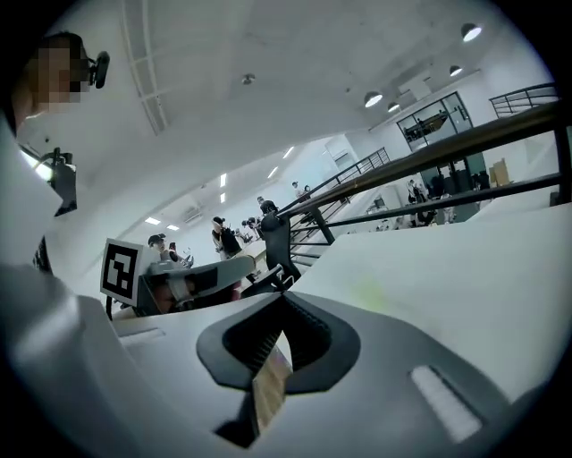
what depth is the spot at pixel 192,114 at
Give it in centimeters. It's roughly 170 centimeters from the lens.
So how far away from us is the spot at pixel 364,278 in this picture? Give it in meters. It's about 0.38 meters away.
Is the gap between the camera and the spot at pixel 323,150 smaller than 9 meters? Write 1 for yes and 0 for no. 1
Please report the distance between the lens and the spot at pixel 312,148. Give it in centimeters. The depth is 529 centimeters.
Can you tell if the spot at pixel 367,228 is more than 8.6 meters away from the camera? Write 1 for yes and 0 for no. 0
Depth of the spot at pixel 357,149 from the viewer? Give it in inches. It's 177 inches away.
